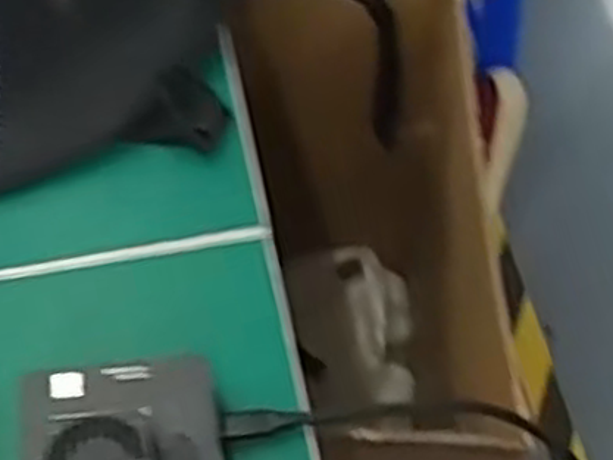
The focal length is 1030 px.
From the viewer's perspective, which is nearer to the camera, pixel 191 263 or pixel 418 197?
pixel 191 263

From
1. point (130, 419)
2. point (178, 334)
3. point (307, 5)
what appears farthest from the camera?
point (307, 5)

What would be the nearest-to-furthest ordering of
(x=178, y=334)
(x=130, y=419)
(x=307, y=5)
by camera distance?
(x=130, y=419) → (x=178, y=334) → (x=307, y=5)

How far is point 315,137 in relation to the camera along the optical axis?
1.036 metres

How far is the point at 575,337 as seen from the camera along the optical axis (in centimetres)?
173.1

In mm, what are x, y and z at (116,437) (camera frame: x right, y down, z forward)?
(-71, 78, 379)

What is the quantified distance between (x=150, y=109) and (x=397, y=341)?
74.0cm

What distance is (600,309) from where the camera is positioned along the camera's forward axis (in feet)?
5.531

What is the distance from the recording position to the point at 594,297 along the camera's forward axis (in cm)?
169.4

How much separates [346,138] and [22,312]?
23.95 inches

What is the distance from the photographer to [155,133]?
1.603 ft

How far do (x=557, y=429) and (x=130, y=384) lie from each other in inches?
34.95

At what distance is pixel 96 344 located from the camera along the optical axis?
0.444 m

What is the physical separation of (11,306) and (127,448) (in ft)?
0.335

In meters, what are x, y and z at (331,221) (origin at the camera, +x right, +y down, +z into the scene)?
(0.026, -0.009, 1.107)

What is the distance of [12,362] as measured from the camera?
17.11 inches

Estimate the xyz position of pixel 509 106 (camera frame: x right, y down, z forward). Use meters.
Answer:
(0.234, -0.143, 1.214)

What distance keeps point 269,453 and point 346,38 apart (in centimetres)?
60.6

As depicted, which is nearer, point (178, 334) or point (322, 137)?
point (178, 334)

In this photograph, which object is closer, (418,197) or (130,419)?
(130,419)

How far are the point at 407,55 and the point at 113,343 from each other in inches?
18.72

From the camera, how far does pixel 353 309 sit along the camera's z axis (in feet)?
3.547

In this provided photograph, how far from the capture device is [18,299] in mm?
443
